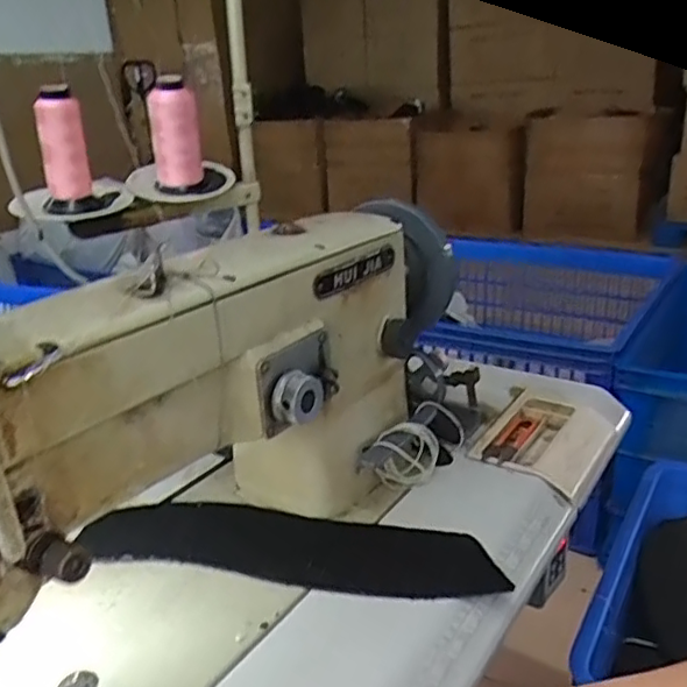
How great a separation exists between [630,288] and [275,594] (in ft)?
6.202

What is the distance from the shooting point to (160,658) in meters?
0.451

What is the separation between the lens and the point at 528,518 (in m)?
0.589

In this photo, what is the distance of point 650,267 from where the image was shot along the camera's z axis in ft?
6.870

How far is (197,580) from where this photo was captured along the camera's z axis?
0.520m

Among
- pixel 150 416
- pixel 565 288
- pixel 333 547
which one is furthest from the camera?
pixel 565 288

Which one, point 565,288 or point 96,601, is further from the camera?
point 565,288

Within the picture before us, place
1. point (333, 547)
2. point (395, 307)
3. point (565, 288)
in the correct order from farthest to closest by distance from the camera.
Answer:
point (565, 288) > point (395, 307) > point (333, 547)

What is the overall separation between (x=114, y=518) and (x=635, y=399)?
118.2 centimetres

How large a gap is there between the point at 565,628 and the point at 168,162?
1.244 meters

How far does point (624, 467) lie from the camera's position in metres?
1.477

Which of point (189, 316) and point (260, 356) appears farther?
point (260, 356)

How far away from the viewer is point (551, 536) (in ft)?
1.884

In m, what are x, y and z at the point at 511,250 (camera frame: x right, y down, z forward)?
(0.553, -0.304, 2.304)

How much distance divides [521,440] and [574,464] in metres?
0.069

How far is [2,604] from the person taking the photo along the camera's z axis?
1.194 ft

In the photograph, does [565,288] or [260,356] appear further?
[565,288]

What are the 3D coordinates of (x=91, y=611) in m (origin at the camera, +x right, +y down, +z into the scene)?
(-0.179, 0.190, 0.496)

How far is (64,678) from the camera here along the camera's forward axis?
1.445ft

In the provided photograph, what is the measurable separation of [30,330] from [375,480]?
1.113 ft

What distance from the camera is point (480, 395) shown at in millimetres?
751

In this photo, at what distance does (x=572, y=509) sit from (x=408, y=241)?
0.907 feet

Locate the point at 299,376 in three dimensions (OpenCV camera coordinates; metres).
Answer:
(-0.030, 0.023, 0.477)
